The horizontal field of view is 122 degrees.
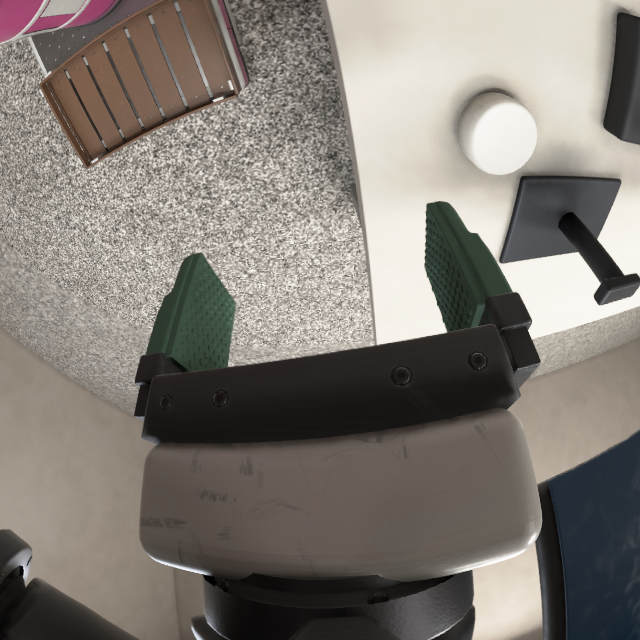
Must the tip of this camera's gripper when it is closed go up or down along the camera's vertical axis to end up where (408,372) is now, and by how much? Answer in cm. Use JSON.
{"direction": "down", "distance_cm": 3.9}

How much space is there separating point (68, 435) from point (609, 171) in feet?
12.183

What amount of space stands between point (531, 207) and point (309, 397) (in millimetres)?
483

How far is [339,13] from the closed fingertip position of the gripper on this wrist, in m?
0.269

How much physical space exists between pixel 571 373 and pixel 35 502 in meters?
6.363

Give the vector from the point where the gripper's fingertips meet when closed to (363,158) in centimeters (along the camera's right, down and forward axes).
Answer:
(5.2, -16.4, 18.9)

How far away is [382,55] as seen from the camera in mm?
216

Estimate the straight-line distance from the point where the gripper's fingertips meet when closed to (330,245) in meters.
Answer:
1.286

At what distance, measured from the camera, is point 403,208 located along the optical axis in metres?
0.380

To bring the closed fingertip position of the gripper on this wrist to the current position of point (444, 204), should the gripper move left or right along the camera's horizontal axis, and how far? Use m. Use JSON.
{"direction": "right", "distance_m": 0.048}

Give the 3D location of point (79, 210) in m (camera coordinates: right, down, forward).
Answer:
(-1.101, -0.501, 0.998)

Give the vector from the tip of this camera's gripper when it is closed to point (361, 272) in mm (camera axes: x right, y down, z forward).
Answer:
(216, -220, 1406)

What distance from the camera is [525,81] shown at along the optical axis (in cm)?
21.7

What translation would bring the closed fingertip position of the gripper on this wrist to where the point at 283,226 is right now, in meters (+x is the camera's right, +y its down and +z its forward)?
(-0.159, -0.381, 1.132)

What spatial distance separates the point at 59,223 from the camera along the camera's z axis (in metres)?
1.016

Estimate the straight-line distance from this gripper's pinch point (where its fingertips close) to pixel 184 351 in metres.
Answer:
0.068

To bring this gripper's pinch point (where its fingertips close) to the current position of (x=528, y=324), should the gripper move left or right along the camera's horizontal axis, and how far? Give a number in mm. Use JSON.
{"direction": "right", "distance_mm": 57}

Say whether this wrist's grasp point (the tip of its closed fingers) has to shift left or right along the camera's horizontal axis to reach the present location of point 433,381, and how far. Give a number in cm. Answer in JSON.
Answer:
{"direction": "right", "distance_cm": 2.5}

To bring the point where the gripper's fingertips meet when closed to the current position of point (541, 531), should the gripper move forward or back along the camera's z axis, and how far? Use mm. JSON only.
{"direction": "forward", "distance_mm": 39}

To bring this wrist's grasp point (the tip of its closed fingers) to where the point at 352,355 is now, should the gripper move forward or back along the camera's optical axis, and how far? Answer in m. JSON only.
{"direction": "back", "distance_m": 0.060}
